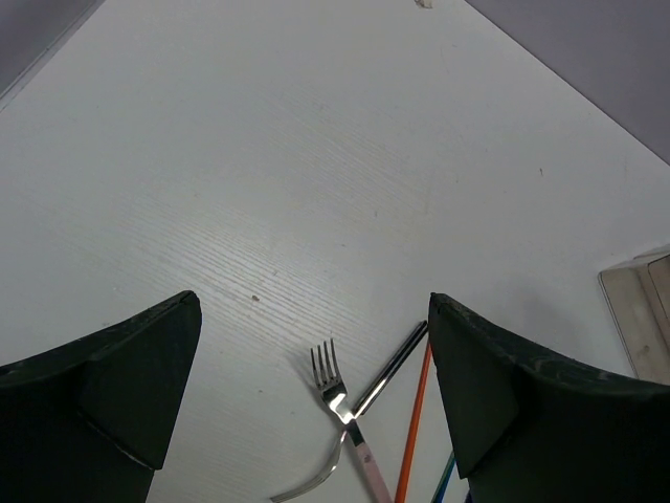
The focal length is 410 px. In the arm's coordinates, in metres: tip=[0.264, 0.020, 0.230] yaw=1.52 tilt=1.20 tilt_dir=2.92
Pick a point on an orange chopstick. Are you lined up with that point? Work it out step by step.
Orange chopstick: pixel (403, 482)
Going straight down, the gripper lands at: (220, 341)
Gap right in the image ≈ 0.172 m
Gap up in the image ≈ -0.121 m
Image right, in the arm's axes = (cos(yaw), sin(yaw)) = (cos(1.52), sin(1.52)) = (0.051, 0.999)
Image up, in the arm's axes = (-sin(yaw), cos(yaw)) = (-0.999, 0.051)
Move = gap right × image right + gap up × image up = 0.172 × (0.051, 0.999) + (-0.121) × (-0.999, 0.051) = (0.130, 0.166) m
New position = tip + move = (0.264, 0.020) + (0.130, 0.166) = (0.394, 0.186) m
Distance to move = √(0.130² + 0.166²) = 0.211 m
Lined up (within 0.02 m)? 0.211 ≥ 0.02, so no
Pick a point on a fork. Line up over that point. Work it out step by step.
Fork: pixel (329, 381)
Going straight down, the gripper lands at: (220, 341)
Gap right in the image ≈ 0.097 m
Gap up in the image ≈ -0.032 m
Image right, in the arm's axes = (cos(yaw), sin(yaw)) = (cos(1.52), sin(1.52)) = (0.051, 0.999)
Image up, in the arm's axes = (-sin(yaw), cos(yaw)) = (-0.999, 0.051)
Move = gap right × image right + gap up × image up = 0.097 × (0.051, 0.999) + (-0.032) × (-0.999, 0.051) = (0.037, 0.095) m
New position = tip + move = (0.264, 0.020) + (0.037, 0.095) = (0.301, 0.115) m
Distance to move = √(0.037² + 0.095²) = 0.102 m
Lined up before the move (within 0.02 m)? 0.102 ≥ 0.02, so no
